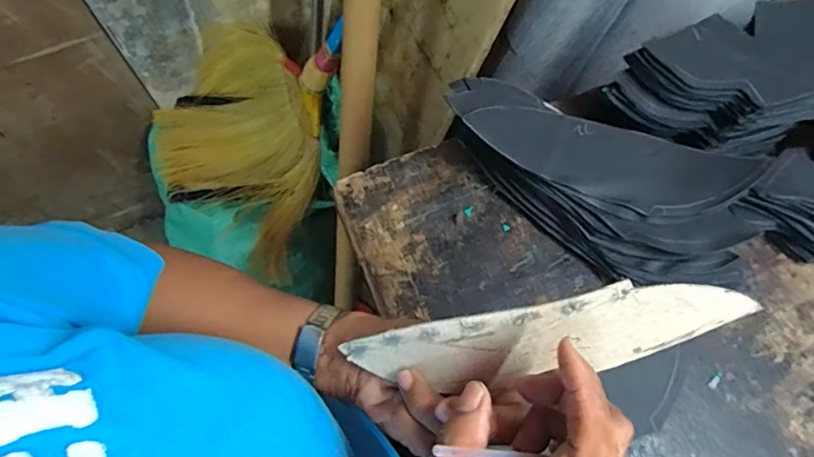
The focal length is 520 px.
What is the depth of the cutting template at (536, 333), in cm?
26.5
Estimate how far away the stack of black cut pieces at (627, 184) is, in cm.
42.6
